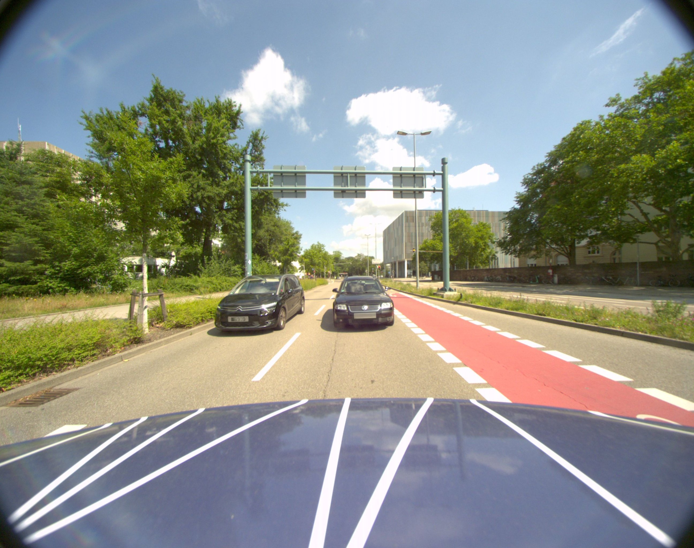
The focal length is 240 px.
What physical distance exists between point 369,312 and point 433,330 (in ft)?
6.79

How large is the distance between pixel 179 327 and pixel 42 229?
1292 centimetres

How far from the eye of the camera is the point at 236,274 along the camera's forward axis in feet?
76.1

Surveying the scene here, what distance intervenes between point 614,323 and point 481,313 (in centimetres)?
333

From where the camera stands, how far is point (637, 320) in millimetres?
6288

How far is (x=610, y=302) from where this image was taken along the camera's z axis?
13.8 meters

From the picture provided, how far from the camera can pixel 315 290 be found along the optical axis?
987 inches

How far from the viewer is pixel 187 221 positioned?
21.7 meters

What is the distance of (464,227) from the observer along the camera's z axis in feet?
158

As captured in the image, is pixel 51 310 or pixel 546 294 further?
pixel 546 294

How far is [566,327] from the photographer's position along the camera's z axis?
6.21 meters

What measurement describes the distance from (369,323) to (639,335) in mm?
5608

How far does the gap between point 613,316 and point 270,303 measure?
9.60m

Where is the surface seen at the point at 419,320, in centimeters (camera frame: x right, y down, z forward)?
(239, 149, 819)

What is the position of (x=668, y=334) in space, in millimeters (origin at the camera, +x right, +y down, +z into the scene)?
(6420, 1161, 4884)

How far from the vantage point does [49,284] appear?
11.9 meters

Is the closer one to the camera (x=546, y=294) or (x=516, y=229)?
(x=546, y=294)

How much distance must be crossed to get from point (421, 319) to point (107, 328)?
8645 mm

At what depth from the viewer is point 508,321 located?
761 centimetres

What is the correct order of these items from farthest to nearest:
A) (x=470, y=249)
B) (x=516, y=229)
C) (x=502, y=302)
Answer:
(x=470, y=249) → (x=516, y=229) → (x=502, y=302)

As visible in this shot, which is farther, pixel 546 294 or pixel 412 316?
pixel 546 294

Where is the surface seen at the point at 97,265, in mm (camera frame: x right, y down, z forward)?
(-13478, -620, 13082)

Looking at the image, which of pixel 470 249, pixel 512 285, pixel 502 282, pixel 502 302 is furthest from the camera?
pixel 470 249
